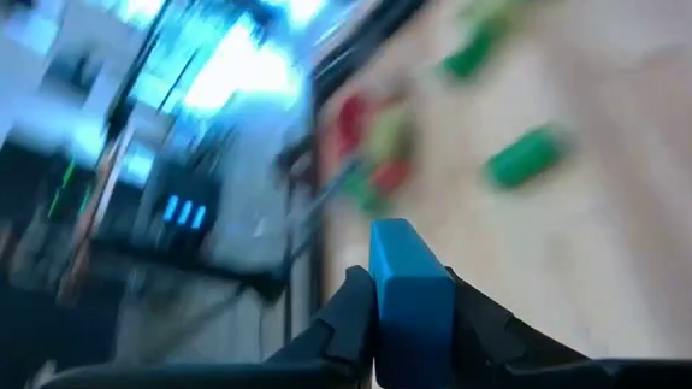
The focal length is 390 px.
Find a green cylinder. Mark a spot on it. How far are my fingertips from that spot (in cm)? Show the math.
Where the fingertips would meet: at (398, 289), depth: about 11.0 cm
Green cylinder: at (531, 155), depth: about 31.2 cm
Forward = object depth - fingertip depth = 31.2 - 11.0 = 20.2 cm
Right of the fingertips: about 12.5 cm
Down from the fingertips: about -7.1 cm
Total distance = sqrt(forward^2 + right^2 + down^2) = sqrt(20.2^2 + 12.5^2 + (-7.1)^2) = 24.8 cm
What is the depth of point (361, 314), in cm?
7.5
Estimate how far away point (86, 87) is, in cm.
320.6
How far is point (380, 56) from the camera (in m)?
0.578
